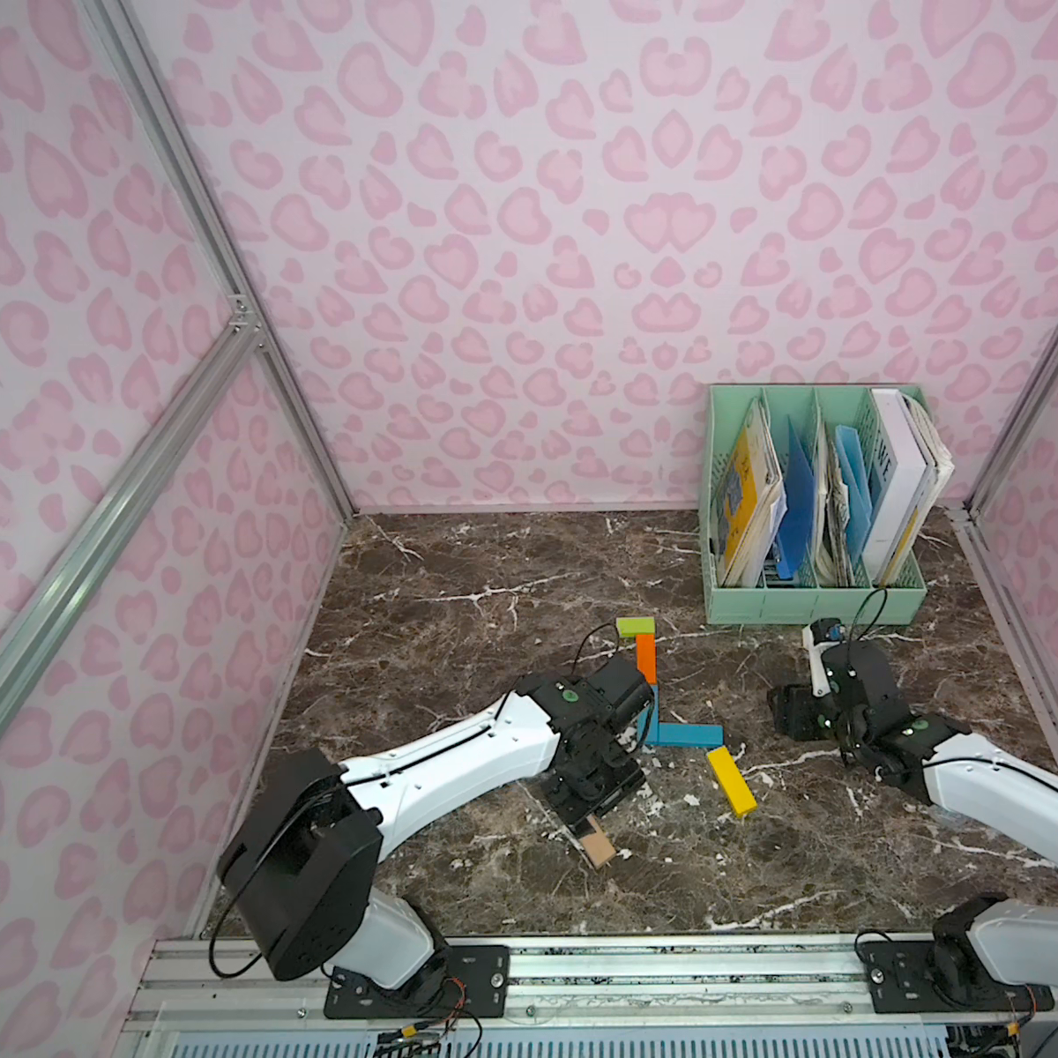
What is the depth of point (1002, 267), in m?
0.932
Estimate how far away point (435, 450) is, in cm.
117.2
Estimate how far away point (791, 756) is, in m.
0.927
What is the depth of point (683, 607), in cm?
109.1
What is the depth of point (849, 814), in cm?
87.5
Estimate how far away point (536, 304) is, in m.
0.978
